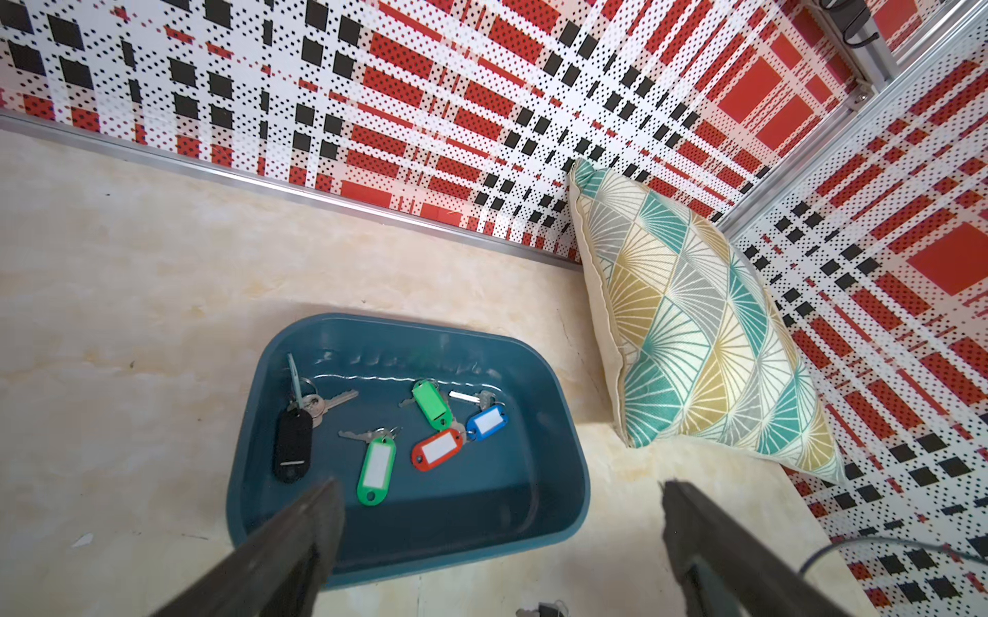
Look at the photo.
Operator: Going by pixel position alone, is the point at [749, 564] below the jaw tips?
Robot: Yes.
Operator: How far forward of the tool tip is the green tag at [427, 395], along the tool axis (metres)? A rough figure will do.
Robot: 0.19 m.
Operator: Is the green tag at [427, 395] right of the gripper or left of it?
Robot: Left.
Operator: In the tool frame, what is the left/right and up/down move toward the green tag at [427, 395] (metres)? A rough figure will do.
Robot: Left 0.07 m, down 0.13 m.
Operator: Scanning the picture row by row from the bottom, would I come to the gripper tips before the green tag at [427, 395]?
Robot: Yes.
